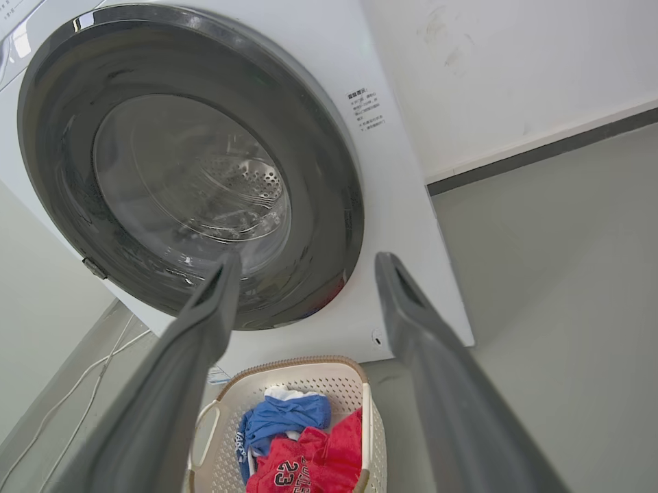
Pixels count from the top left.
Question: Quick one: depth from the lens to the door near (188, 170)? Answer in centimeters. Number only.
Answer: 48.9

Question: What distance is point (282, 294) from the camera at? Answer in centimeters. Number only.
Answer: 51.5

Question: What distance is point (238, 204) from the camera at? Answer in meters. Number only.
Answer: 0.522

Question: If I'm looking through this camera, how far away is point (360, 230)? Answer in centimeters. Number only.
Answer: 41.8

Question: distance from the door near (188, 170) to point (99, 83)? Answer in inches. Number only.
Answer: 6.2

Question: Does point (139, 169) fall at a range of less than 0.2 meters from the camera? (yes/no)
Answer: no

